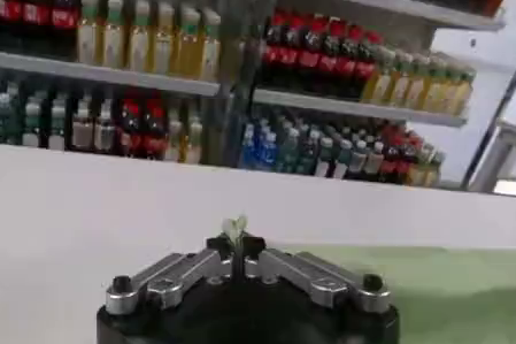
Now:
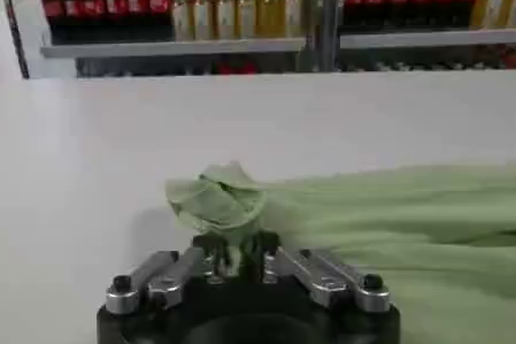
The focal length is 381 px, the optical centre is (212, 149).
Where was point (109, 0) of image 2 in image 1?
[0, 1]
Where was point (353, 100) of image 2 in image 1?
[299, 226]
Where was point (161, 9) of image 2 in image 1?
[65, 25]
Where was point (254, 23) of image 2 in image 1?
[169, 60]
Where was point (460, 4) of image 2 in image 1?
[356, 78]
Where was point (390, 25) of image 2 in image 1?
[297, 86]
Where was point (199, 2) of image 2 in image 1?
[111, 27]
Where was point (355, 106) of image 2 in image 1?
[304, 238]
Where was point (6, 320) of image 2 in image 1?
out of view
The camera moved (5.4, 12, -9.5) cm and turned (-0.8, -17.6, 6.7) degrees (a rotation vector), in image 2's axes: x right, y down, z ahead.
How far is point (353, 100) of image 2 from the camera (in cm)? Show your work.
Same point in image 1: (299, 226)
Lens distortion: small
With the camera's turn undone = (299, 226) rotated by (0.8, 17.6, -6.7) degrees = (445, 211)
Parallax in y = 211 - 100 = 111 px
Pixels from centre = 211 - 149 = 62 px
Depth = (focal length * move down - pixels from centre * move ahead) / parallax = (381 * 12 - 62 * (-9.5)) / 111 = (4572 - (-589)) / 111 = 5161 / 111 = 46.5 cm
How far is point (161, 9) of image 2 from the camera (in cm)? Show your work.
Same point in image 1: (65, 25)
Lens distortion: small
With the camera's turn undone = (65, 25) rotated by (0.8, 17.6, -6.7) degrees = (176, 38)
Parallax in y = 38 - 9 = 29 px
Pixels from centre = 38 - 149 = -111 px
Depth = (focal length * move down - pixels from centre * move ahead) / parallax = (381 * 12 - (-111) * (-9.5)) / 29 = (4572 - 1054.5) / 29 = 3517.5 / 29 = 121.3 cm
